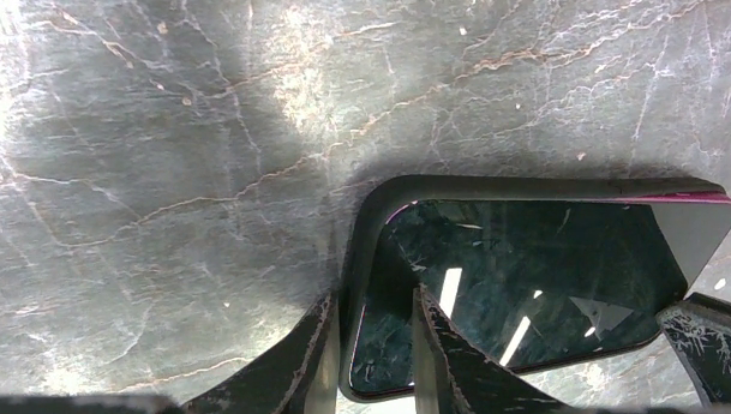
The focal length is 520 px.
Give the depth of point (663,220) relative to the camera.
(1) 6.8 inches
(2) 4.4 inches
(1) 6.8 inches
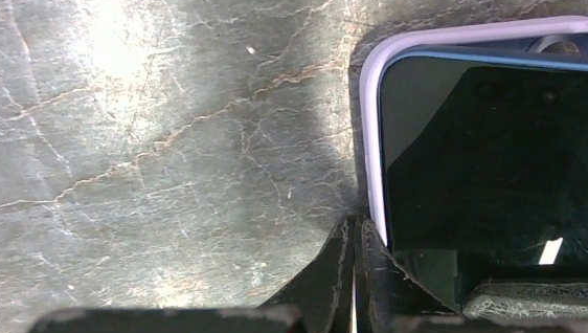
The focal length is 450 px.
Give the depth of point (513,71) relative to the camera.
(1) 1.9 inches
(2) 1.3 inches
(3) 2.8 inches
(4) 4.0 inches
(4) 4.0 inches
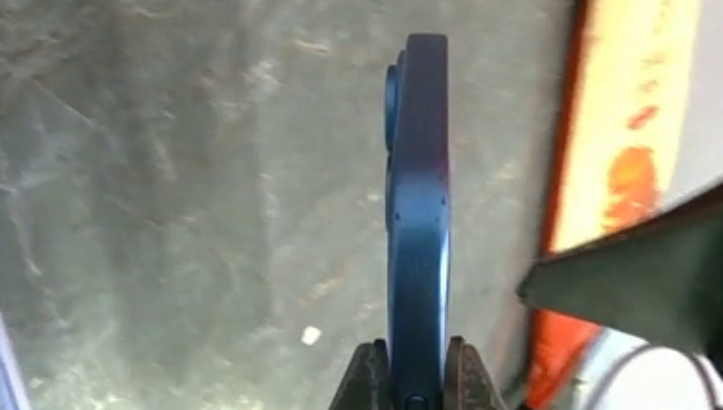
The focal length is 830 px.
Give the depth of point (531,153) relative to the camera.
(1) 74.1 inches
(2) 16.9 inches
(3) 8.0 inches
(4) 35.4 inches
(2) 16.9 inches
